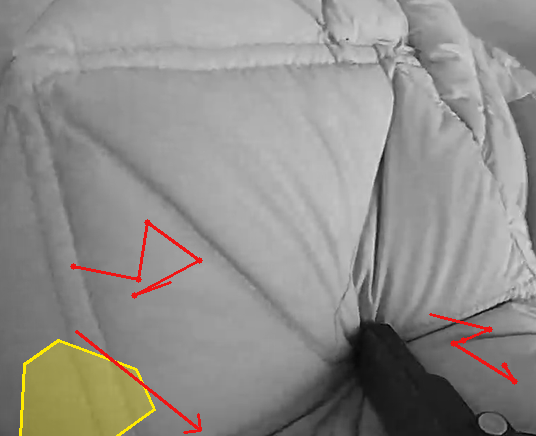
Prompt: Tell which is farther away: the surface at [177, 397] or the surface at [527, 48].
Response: surface at [527, 48]

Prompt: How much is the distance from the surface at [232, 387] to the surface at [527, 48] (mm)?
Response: 1714

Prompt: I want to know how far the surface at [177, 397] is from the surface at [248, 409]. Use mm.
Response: 18

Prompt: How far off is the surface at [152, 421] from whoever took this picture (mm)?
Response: 78

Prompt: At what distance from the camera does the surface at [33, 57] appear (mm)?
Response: 88

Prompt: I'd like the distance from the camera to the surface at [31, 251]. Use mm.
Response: 77

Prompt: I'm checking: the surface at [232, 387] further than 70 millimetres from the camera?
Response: yes

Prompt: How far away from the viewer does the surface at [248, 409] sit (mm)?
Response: 91

